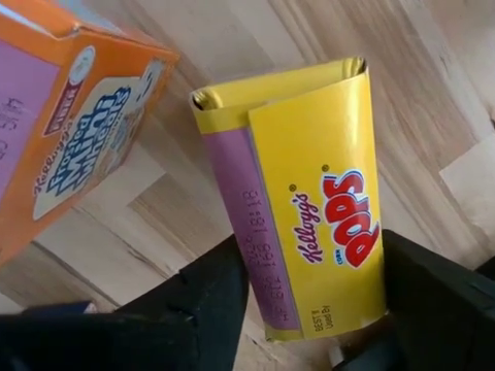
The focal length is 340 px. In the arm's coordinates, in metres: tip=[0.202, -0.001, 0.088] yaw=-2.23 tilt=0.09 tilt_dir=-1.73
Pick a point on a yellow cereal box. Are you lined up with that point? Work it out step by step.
Yellow cereal box: at (310, 206)
Going straight down, the gripper lands at: (319, 242)
Gap right in the picture ≈ -0.007 m
Gap up in the picture ≈ 0.024 m
Picture right, in the arm's axes = (cos(yaw), sin(yaw)) = (cos(-2.23), sin(-2.23)) = (-0.612, -0.790)
Picture up, in the arm's axes = (-sin(yaw), cos(yaw)) = (0.790, -0.612)
Move = gap right × picture right + gap up × picture up = -0.007 × (-0.612, -0.790) + 0.024 × (0.790, -0.612) = (0.023, -0.009) m
New position = tip + move = (0.202, -0.001) + (0.023, -0.009) = (0.225, -0.010) m
Length of the move = √(0.023² + (-0.009)²) = 0.025 m
Lined up (within 0.02 m)? 0.025 ≥ 0.02, so no
